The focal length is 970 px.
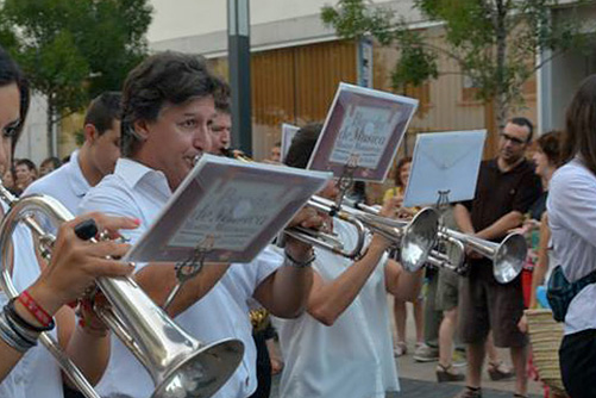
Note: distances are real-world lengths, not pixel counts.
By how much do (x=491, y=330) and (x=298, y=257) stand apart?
5.19 meters

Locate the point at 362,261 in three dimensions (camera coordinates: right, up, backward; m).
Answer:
(0.22, -0.21, -3.27)

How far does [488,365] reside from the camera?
8.74 m

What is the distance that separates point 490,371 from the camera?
8462 millimetres

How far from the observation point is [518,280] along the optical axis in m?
7.31

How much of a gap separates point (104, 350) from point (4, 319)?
47 centimetres

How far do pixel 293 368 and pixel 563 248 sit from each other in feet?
3.80

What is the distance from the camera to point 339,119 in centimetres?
331

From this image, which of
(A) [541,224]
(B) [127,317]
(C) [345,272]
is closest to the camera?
(B) [127,317]

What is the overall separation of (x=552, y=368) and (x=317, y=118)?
9670 millimetres

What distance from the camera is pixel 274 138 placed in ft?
50.5

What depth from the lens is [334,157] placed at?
3353mm

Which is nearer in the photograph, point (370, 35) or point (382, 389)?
point (382, 389)

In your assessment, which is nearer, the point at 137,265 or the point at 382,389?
the point at 137,265

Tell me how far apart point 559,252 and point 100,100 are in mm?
2349

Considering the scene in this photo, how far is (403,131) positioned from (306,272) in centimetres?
88

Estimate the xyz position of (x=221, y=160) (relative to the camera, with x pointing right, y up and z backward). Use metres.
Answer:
(-0.15, 0.07, -1.88)

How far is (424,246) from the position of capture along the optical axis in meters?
3.35

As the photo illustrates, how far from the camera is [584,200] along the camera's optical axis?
354 centimetres

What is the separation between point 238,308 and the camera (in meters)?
2.97

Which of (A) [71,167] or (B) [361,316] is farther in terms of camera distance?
(A) [71,167]

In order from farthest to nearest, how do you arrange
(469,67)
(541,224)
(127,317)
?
(469,67) → (541,224) → (127,317)

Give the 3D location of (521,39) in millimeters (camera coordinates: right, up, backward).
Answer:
(2236, 1584, -9951)
